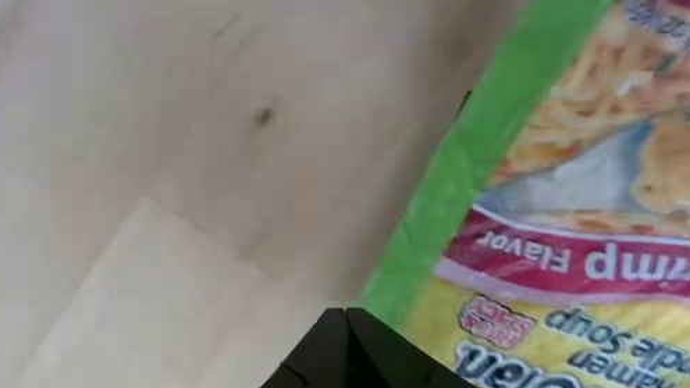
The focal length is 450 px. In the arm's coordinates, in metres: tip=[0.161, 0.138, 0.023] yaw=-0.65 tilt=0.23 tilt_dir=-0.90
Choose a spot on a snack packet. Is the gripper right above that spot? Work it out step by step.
Snack packet: at (568, 299)
Where the gripper would land: (309, 268)
Error right in the picture ≈ 0.061 m
Error up in the picture ≈ 0.000 m
Picture right, in the arm's axes = (cos(yaw), sin(yaw)) = (cos(-0.65), sin(-0.65)) = (0.796, -0.605)
Picture up, in the arm's axes = (-sin(yaw), cos(yaw)) = (0.605, 0.796)
Move = error right * picture right + error up * picture up = 0.061 * (0.796, -0.605) + 0.000 * (0.605, 0.796) = (0.049, -0.037) m
Target = tip + move = (0.161, 0.138) + (0.049, -0.037) = (0.210, 0.101) m
Distance to move = sqrt(0.049^2 + (-0.037)^2) = 0.061 m
Lined up (within 0.02 m)? 0.061 >= 0.02, so no
